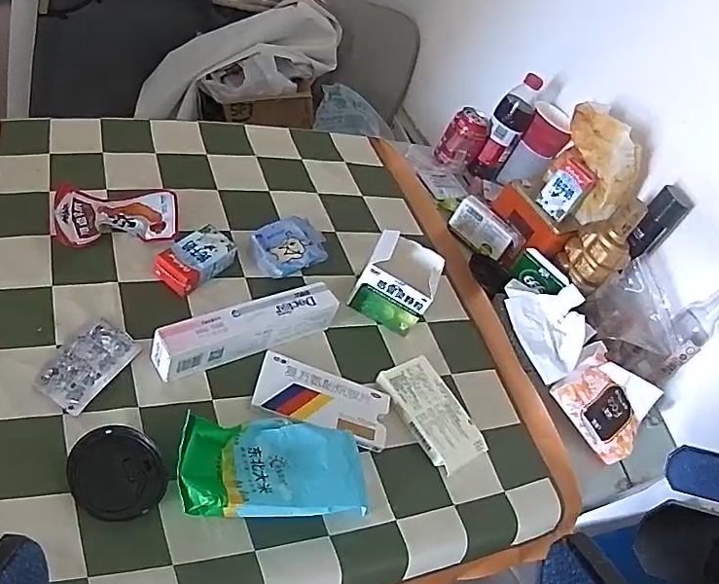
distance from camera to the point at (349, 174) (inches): 37.0
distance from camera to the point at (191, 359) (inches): 22.6
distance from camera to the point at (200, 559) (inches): 18.4
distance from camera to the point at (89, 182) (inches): 27.9
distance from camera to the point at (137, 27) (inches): 49.7
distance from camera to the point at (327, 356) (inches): 26.6
